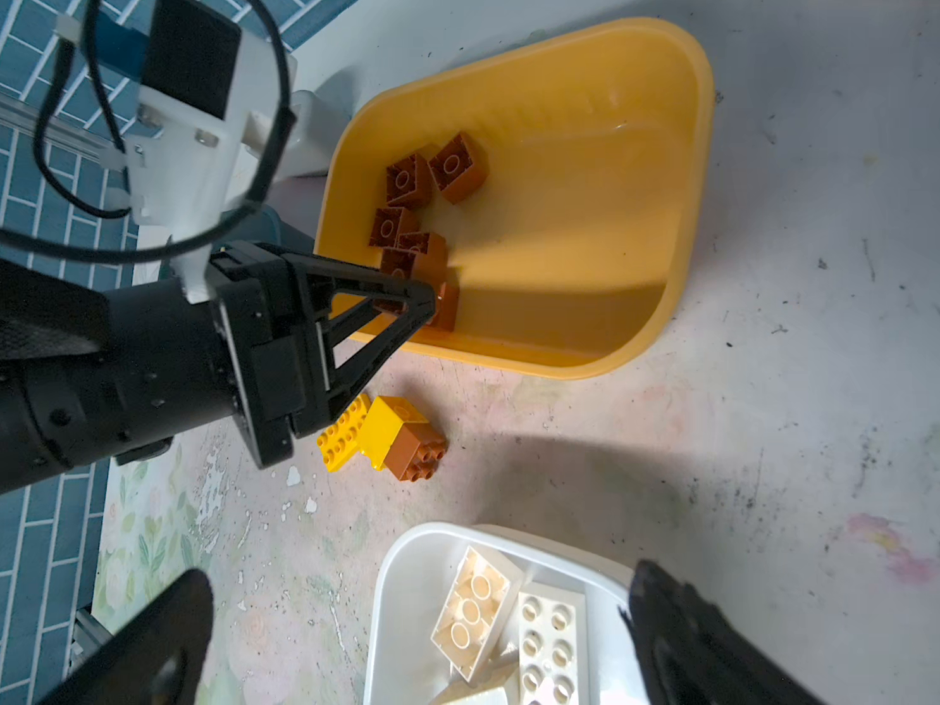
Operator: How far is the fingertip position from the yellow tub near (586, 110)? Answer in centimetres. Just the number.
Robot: 27.2
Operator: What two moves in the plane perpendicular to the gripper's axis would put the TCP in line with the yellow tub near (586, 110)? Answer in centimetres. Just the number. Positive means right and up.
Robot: [11.1, 8.9]
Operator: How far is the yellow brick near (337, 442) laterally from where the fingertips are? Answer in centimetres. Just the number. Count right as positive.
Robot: -6.0
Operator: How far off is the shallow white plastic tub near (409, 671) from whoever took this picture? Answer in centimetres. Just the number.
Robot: 26.3
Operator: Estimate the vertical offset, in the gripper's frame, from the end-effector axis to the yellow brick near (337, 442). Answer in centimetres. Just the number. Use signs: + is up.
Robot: -14.5
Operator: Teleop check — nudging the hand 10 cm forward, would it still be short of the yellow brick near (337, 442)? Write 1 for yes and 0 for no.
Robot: 1
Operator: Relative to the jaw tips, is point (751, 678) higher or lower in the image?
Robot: lower
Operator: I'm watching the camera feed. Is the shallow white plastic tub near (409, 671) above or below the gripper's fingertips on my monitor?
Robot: below
